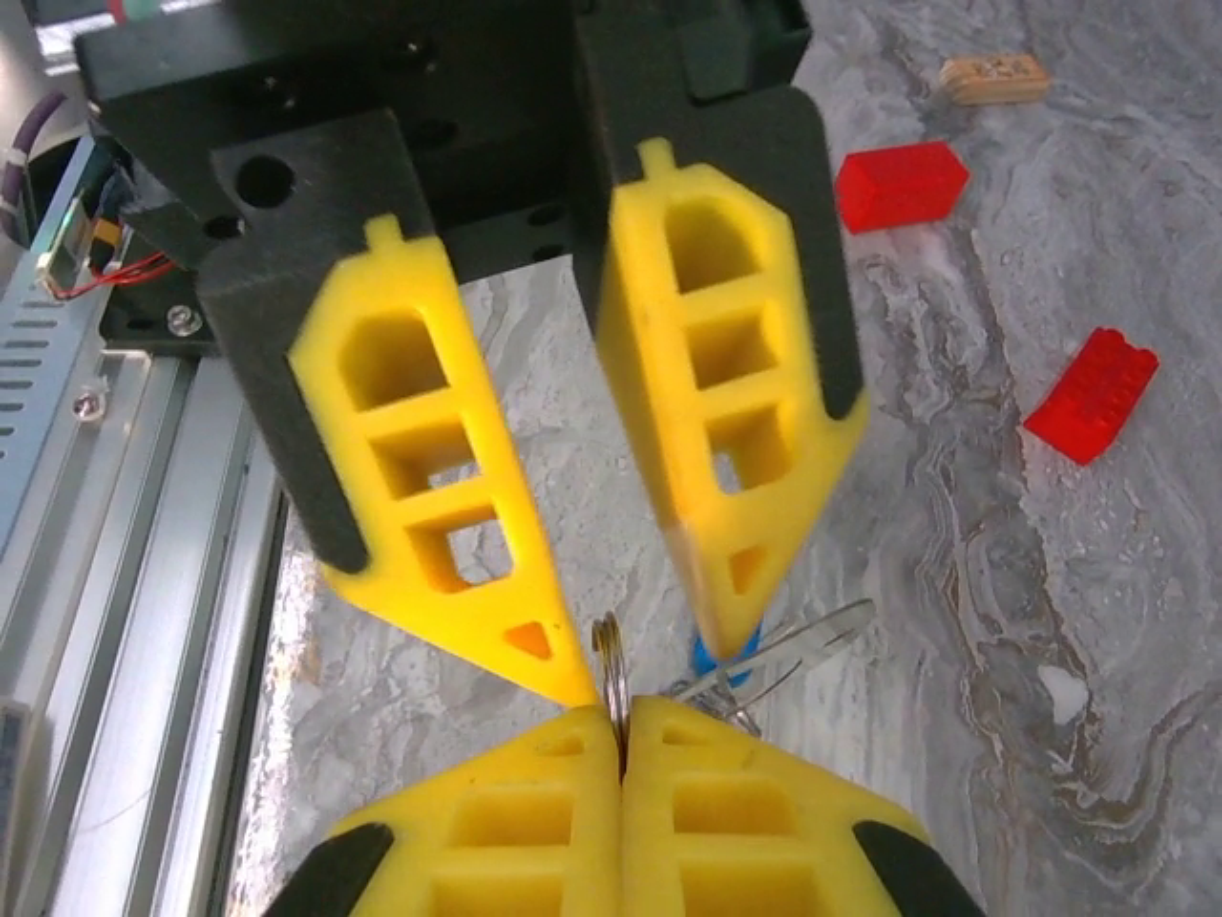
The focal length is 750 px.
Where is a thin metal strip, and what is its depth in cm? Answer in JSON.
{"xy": [121, 822], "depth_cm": 23.0}
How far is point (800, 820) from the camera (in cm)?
6.4
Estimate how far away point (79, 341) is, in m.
0.32
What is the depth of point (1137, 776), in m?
0.27
